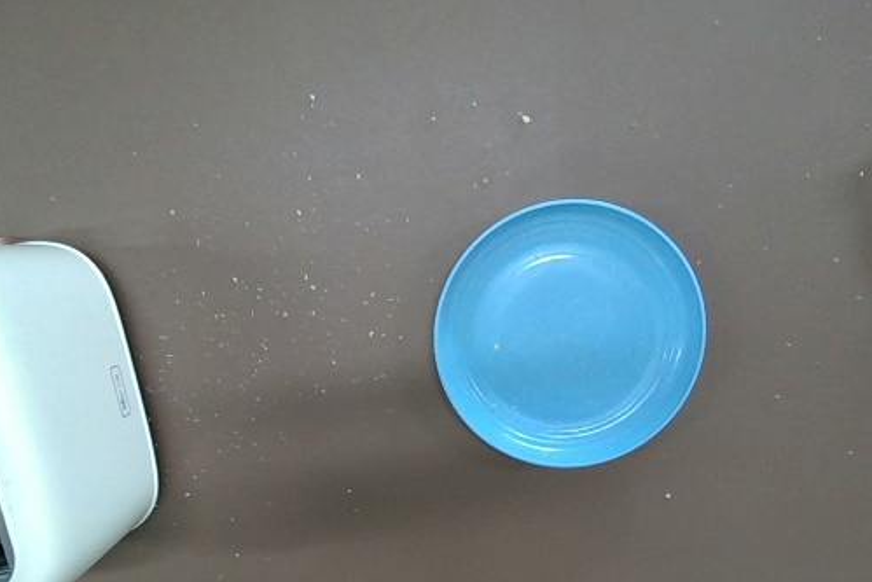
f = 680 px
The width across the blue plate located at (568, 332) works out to 8 in.
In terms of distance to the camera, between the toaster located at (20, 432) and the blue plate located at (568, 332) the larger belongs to the blue plate.
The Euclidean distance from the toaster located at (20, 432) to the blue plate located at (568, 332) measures 14 in.
